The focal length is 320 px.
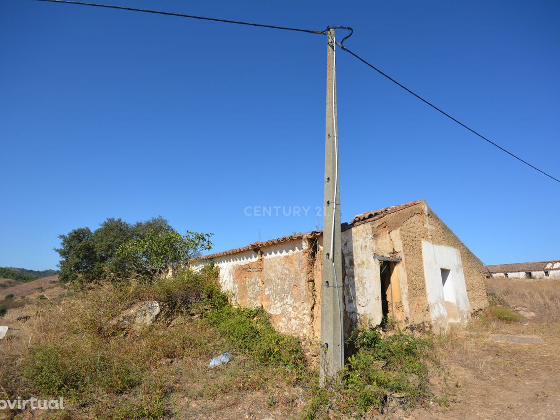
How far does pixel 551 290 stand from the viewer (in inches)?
579

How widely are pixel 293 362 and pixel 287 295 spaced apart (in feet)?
5.92

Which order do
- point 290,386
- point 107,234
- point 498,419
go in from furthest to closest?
point 107,234 → point 290,386 → point 498,419

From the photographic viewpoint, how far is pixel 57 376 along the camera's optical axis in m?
5.06

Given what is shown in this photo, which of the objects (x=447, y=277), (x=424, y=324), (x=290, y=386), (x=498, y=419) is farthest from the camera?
(x=447, y=277)

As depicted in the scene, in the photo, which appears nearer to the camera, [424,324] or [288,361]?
[288,361]

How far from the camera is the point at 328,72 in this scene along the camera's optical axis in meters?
5.87

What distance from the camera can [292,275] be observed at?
24.8 feet

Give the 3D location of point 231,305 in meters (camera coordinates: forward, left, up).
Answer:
(9.52, 1.40, -2.80)

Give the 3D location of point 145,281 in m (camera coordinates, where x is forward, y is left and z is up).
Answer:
(10.28, 4.22, -2.26)

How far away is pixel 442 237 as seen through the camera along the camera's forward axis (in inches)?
414

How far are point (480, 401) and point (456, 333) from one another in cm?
475

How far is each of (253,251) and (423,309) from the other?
4775 mm

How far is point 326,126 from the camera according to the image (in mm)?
5726

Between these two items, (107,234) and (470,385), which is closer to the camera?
(470,385)

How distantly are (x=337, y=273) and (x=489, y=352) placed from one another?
521 centimetres

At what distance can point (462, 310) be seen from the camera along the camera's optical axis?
34.2 feet

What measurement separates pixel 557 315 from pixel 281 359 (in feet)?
36.3

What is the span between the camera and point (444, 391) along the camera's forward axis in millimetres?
5289

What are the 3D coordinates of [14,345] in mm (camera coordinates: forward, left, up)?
(6747, 5407, -2777)

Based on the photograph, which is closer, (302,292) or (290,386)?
(290,386)

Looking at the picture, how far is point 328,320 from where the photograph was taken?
4998 millimetres

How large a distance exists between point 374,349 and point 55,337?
269 inches
